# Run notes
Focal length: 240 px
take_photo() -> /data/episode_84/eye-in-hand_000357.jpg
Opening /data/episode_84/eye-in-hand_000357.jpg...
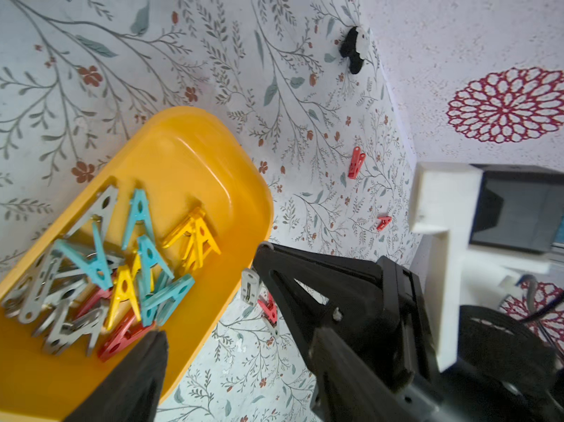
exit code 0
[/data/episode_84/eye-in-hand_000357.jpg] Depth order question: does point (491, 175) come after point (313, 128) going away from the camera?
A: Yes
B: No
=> B: No
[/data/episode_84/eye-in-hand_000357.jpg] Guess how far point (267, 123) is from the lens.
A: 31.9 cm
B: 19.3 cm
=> A: 31.9 cm
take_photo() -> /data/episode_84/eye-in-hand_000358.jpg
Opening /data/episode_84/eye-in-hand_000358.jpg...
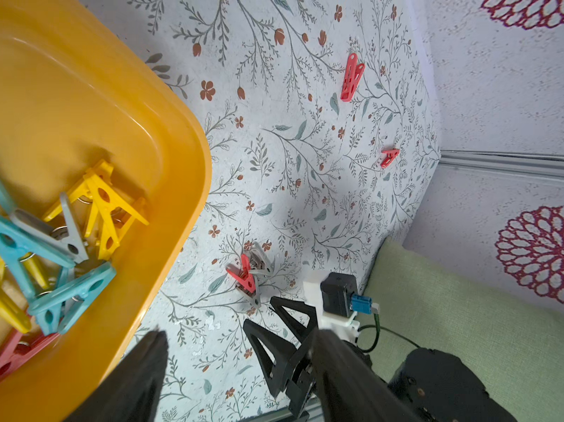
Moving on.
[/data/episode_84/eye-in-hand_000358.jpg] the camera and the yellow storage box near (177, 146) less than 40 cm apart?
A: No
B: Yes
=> B: Yes
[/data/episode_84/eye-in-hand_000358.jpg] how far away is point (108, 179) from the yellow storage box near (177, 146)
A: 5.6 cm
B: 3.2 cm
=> A: 5.6 cm
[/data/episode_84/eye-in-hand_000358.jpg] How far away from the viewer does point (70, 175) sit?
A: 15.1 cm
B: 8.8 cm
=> A: 15.1 cm
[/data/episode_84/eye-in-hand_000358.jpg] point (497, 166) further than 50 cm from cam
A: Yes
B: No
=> A: Yes
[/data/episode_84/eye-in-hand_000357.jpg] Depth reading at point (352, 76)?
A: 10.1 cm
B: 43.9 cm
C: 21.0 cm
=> B: 43.9 cm
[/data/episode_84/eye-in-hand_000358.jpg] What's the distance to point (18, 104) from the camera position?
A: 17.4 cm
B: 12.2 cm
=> B: 12.2 cm
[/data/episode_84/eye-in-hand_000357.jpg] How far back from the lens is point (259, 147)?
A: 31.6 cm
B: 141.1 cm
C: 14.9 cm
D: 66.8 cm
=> A: 31.6 cm
